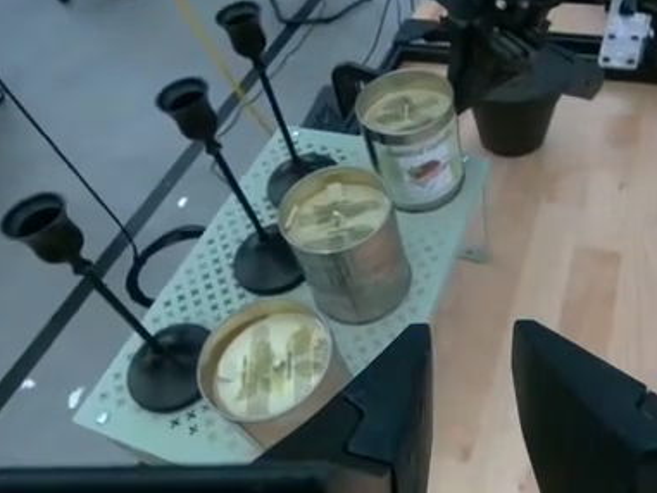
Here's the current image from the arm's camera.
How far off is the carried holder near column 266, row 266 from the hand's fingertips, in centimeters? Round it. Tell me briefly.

I'd put it at 35 cm.

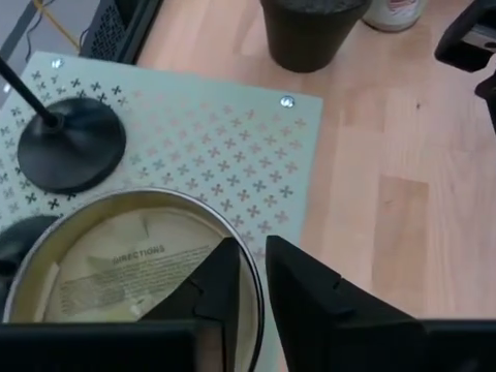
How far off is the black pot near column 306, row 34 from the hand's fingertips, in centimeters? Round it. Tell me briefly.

I'd put it at 28 cm.

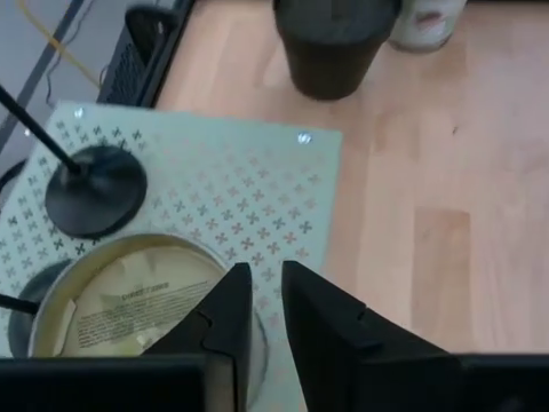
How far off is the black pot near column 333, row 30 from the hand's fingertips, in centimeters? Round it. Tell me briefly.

I'd put it at 30 cm.

